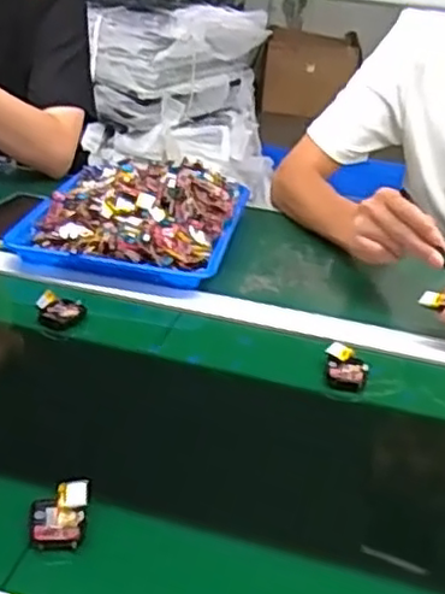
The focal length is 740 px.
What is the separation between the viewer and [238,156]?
5.413 feet

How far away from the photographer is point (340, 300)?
2.869 feet

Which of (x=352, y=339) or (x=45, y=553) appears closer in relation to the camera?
(x=45, y=553)

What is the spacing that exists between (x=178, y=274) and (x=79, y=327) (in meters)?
0.127

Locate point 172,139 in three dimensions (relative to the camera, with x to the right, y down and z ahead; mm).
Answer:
(-106, -332, 1596)

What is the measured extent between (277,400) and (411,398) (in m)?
0.368

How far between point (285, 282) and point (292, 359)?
0.163 m

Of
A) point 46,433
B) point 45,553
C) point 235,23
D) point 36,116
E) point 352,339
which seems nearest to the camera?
point 45,553

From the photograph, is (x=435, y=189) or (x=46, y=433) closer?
(x=435, y=189)

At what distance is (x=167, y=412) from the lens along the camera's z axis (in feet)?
3.849

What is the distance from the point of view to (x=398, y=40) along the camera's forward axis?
3.276ft

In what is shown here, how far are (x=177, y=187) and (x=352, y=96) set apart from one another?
28.8 cm

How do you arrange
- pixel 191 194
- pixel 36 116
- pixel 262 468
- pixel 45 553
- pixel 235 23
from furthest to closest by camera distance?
pixel 235 23 > pixel 262 468 > pixel 36 116 > pixel 191 194 > pixel 45 553

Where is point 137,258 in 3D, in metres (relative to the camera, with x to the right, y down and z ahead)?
(-0.092, -0.041, 0.810)

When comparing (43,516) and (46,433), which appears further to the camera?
(46,433)

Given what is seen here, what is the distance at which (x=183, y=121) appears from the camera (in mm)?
1645

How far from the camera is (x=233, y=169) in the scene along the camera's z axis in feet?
5.573

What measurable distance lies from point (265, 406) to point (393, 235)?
0.439 m

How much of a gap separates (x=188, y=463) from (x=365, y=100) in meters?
0.602

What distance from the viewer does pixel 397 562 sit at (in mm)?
1072

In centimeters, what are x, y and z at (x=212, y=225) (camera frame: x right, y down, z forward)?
(-1.2, -8.3, 88.1)

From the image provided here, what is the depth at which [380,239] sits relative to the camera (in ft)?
2.639

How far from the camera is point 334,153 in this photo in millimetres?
1043
